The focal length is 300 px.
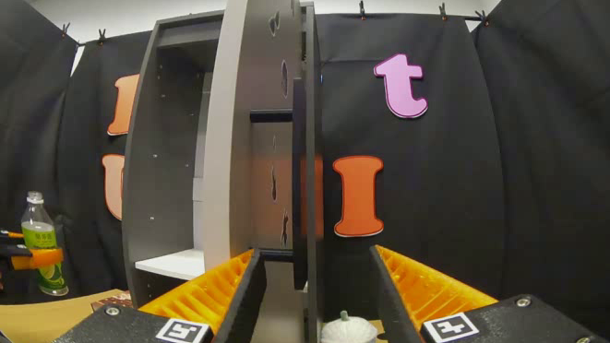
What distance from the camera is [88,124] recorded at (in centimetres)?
110.5

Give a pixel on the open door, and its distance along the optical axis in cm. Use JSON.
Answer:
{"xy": [251, 146], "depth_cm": 18.0}

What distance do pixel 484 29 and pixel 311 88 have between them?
0.973 metres

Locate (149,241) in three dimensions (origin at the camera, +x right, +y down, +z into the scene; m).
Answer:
(-0.333, 0.186, 0.568)

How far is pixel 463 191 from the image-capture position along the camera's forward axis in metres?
0.923

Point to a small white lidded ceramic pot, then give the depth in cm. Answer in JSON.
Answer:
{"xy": [348, 338], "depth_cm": 54.3}

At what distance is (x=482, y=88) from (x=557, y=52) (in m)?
0.357

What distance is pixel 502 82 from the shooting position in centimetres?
88.3

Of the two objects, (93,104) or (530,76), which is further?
(93,104)

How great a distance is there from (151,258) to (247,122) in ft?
1.837

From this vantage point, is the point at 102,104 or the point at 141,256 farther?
the point at 102,104

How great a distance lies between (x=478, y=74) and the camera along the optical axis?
93.9cm

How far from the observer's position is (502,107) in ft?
2.940

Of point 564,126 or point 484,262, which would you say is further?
point 484,262

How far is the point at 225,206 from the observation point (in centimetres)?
13.9

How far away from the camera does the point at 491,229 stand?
34.76 inches

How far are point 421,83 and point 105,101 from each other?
140.3cm

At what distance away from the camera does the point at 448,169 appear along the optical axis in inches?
37.09

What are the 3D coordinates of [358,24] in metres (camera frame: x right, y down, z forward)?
(0.220, -0.671, 1.051)
